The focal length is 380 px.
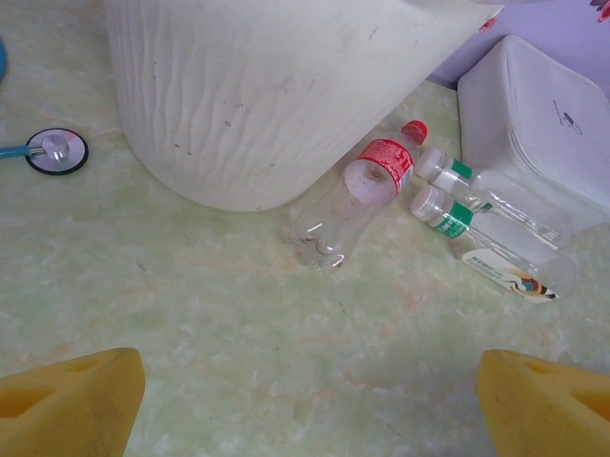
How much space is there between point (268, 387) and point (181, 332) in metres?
0.086

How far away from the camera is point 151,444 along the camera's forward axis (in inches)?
10.54

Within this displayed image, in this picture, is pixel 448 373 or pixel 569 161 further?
pixel 569 161

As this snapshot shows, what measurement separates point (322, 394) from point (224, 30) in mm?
292

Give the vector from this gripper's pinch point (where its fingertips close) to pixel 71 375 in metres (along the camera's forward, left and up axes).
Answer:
(-0.021, 0.048, 0.000)

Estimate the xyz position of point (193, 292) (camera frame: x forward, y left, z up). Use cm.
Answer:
(32.0, 9.5, -5.5)

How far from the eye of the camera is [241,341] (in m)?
0.321

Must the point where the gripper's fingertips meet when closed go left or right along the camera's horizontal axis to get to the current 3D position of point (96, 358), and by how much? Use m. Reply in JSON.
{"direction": "left", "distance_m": 0.048}

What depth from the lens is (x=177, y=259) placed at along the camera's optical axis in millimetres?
326

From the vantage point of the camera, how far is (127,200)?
328 millimetres

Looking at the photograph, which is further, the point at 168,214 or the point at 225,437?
the point at 168,214

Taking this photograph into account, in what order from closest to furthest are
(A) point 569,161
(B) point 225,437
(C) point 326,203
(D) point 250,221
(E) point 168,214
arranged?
(B) point 225,437, (E) point 168,214, (D) point 250,221, (C) point 326,203, (A) point 569,161

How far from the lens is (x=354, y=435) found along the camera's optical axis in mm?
328

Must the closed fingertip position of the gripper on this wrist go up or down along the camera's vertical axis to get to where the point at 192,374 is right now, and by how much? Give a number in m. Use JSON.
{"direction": "down", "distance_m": 0.086}

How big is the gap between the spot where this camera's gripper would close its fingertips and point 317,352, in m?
0.263

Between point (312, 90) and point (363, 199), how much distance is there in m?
0.210

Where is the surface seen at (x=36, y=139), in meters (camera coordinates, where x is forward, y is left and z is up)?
(0.312, 0.226, 0.075)

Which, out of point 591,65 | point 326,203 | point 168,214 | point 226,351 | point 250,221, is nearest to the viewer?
point 226,351

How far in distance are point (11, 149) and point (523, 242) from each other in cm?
53.3

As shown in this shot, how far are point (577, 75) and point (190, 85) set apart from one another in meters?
0.653

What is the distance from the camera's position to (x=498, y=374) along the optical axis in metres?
0.085

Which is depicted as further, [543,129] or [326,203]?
[543,129]

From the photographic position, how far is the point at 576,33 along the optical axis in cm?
56.2

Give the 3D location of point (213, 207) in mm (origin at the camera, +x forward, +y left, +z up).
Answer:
(351, 86, 20)

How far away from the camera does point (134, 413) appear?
0.302 ft

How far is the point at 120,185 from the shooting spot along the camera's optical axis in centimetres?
33.0

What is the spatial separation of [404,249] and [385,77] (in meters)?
0.266
